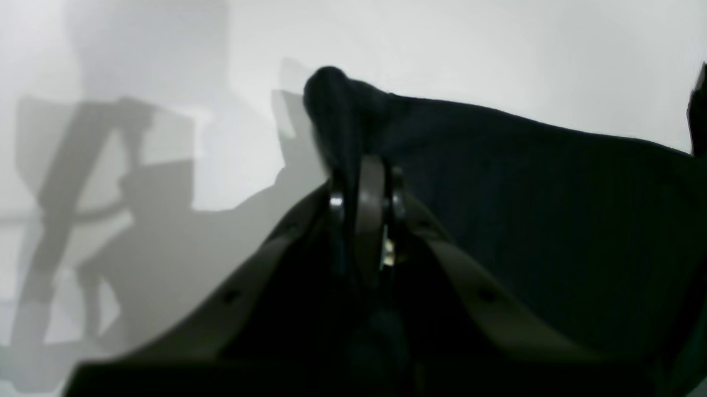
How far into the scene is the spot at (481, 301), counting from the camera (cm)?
I'd estimate 6.2 cm.
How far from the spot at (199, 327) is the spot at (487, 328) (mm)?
About 53 mm.
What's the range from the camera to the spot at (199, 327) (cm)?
That's 5.6 cm.
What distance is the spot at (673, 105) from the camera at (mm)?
I'd say 243 mm.
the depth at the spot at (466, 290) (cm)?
Maybe 6.4 cm.
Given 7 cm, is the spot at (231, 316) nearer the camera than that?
Yep.
